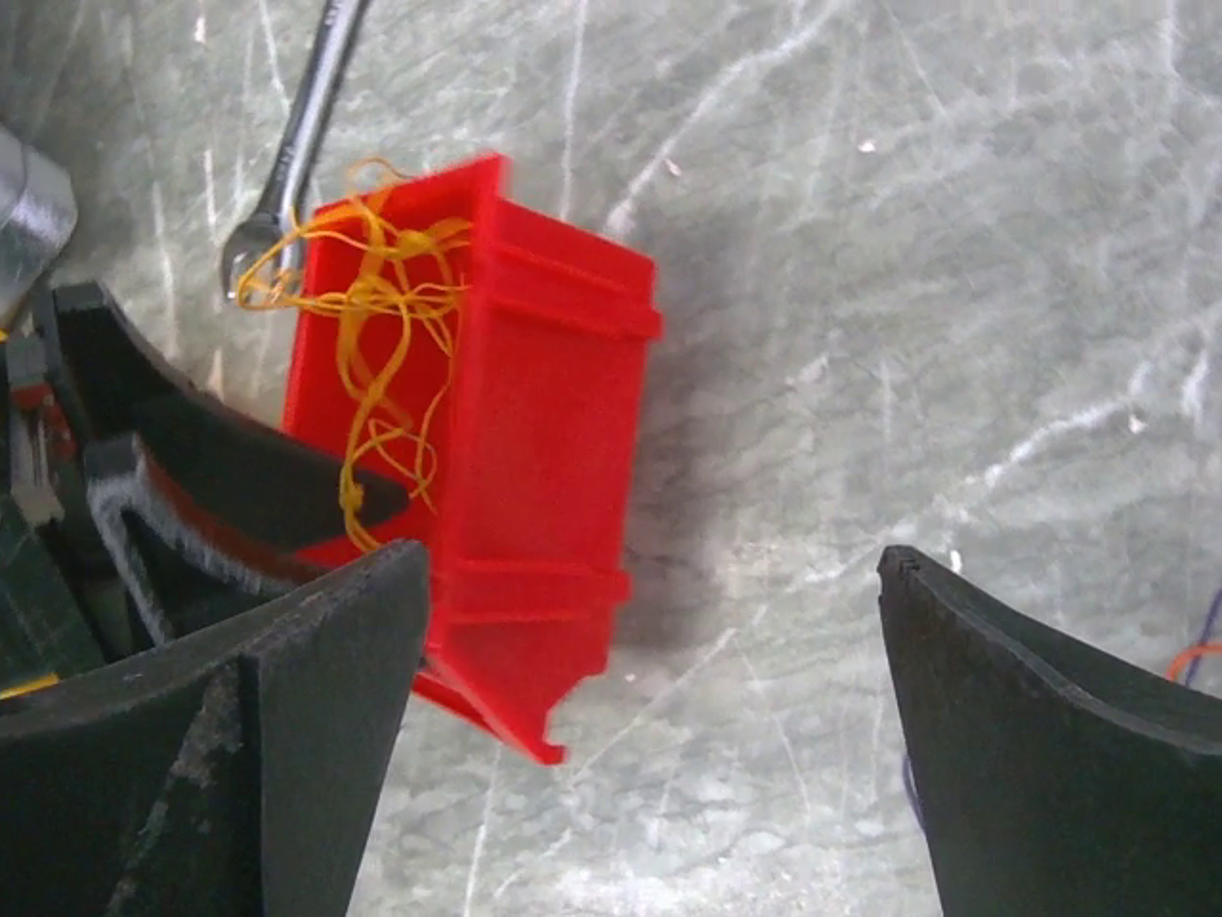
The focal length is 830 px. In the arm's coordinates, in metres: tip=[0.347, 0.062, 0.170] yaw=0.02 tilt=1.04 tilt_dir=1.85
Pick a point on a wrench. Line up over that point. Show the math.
Wrench: at (258, 234)
Where the gripper would land: (844, 556)
Error right in the picture ≈ -0.286 m
Error up in the picture ≈ 0.158 m
Picture right, in the arm's axes = (cos(yaw), sin(yaw)) = (cos(0.02), sin(0.02)) = (1.000, 0.020)
Picture up, in the arm's axes = (-sin(yaw), cos(yaw)) = (-0.020, 1.000)
Move = error right * picture right + error up * picture up = -0.286 * (1.000, 0.020) + 0.158 * (-0.020, 1.000) = (-0.289, 0.152) m
New position = tip + move = (0.347, 0.062) + (-0.289, 0.152) = (0.058, 0.214) m
Distance to move = sqrt((-0.289)^2 + 0.152^2) = 0.327 m
Lined up before the move (within 0.02 m)? 0.327 >= 0.02, so no
